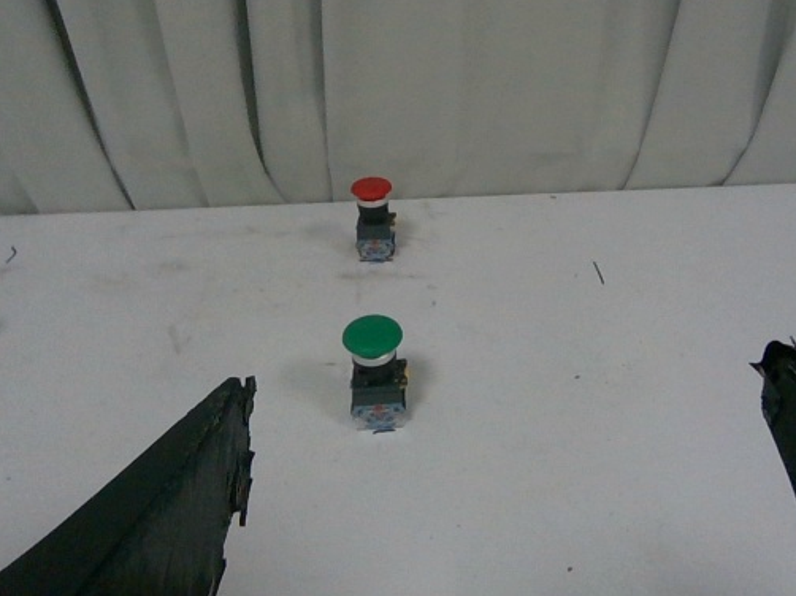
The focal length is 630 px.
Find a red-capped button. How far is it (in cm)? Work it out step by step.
Position in the image: (371, 187)
Endpoints: (351, 188), (390, 188)
Span in the image = 390 - 351 = 39 px
Physical span ≈ 3.6 cm
Depth = focal length · physical span / span in the image = 630 · 3.6 / 39 = 58.2 cm
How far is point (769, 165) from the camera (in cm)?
70.4
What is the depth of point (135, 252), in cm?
63.4
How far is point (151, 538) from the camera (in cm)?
7.1
